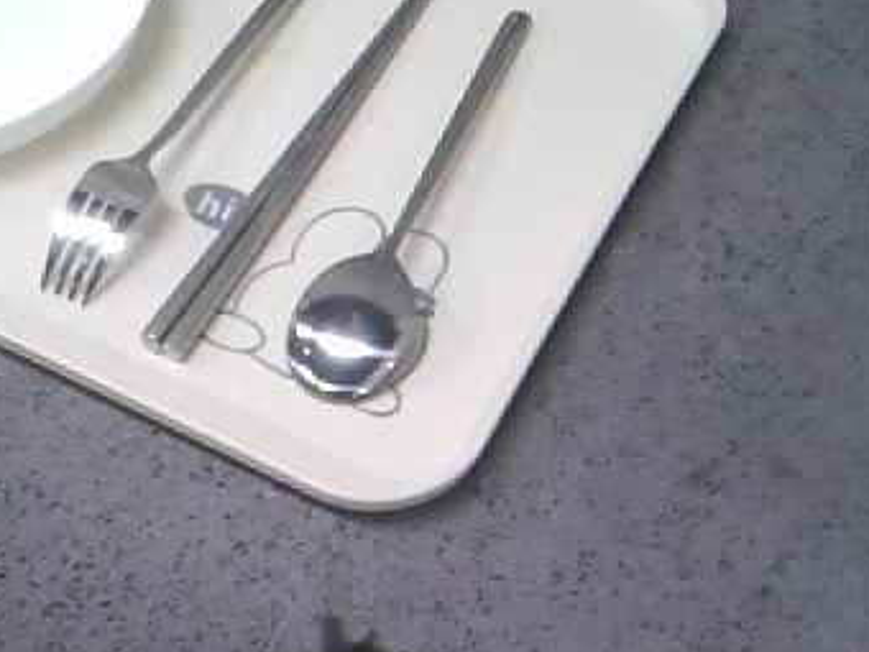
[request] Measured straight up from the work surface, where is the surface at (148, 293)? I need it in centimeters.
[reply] 0 cm.
